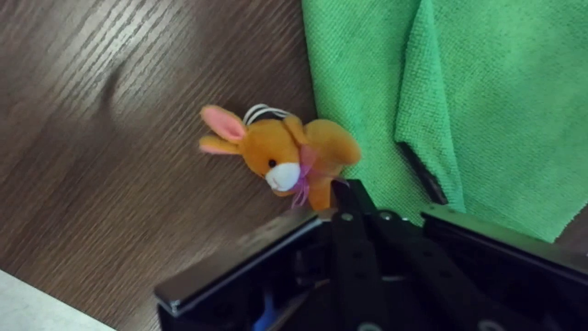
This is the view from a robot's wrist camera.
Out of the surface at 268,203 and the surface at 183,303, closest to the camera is the surface at 183,303.
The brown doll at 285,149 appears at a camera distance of 17.2 cm.
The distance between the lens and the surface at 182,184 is 20.3 cm.
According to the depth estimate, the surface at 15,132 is 18.4 cm from the camera.
